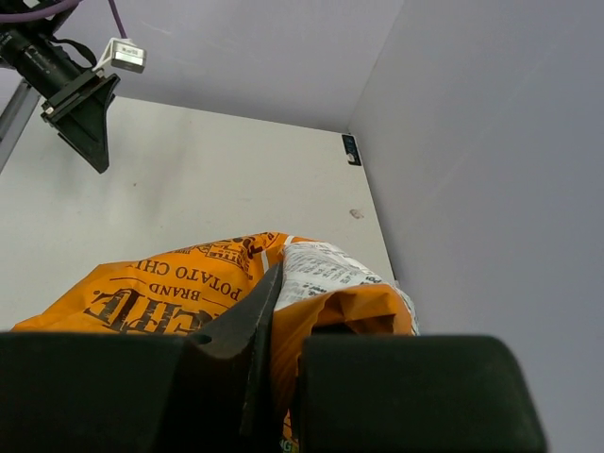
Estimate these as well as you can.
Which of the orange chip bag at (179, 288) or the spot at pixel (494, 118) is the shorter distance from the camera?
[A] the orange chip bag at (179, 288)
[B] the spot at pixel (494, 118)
[A] the orange chip bag at (179, 288)
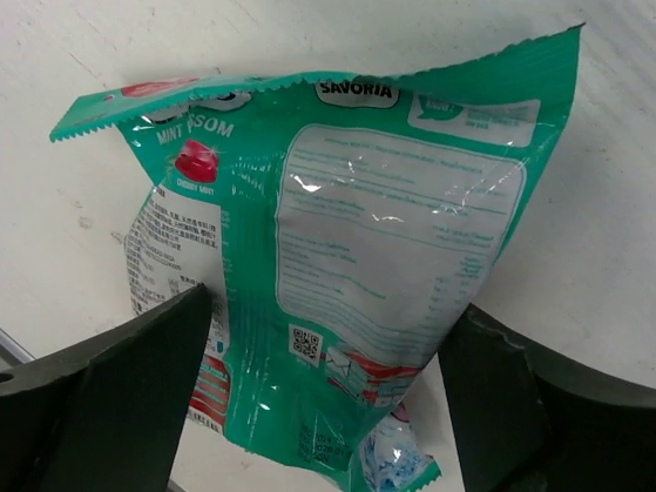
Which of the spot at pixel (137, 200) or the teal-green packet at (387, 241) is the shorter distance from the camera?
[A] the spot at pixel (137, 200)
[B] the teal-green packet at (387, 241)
[B] the teal-green packet at (387, 241)
